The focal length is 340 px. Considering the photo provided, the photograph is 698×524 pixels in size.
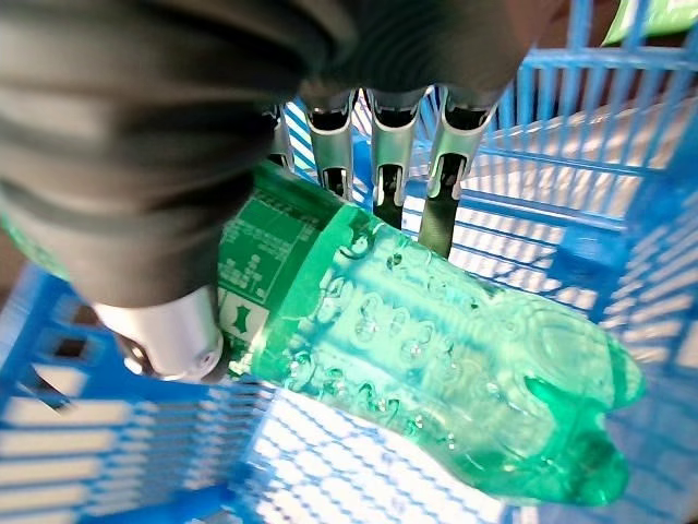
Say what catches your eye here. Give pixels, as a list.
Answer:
- bottle (437, 360)

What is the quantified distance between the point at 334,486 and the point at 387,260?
0.856 ft

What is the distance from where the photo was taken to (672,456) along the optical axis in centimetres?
10.3

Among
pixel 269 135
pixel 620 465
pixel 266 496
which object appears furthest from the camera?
pixel 266 496

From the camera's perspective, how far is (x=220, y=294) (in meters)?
0.098

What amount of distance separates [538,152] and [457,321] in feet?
0.667

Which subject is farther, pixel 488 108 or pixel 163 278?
pixel 488 108

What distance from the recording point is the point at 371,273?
0.340 feet

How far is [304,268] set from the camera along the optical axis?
10.0cm

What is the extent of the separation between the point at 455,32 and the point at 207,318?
0.079 m

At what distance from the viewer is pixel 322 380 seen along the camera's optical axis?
0.338 ft

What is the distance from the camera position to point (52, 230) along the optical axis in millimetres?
56

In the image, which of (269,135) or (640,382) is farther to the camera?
(640,382)

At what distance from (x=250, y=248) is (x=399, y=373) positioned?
0.189 ft

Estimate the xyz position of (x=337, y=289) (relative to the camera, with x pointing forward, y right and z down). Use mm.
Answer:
(102, 1, 3)

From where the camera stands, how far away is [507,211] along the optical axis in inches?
11.72

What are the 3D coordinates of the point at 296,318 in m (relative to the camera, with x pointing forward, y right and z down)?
(0.100, -0.011, 0.012)

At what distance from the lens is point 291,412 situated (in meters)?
0.321
